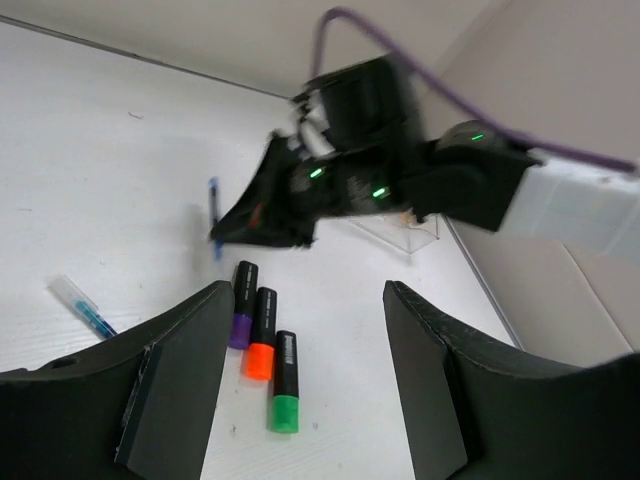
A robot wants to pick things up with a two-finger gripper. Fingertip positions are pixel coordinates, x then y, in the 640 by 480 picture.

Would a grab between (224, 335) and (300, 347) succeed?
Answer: Yes

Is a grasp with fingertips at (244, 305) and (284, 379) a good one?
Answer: No

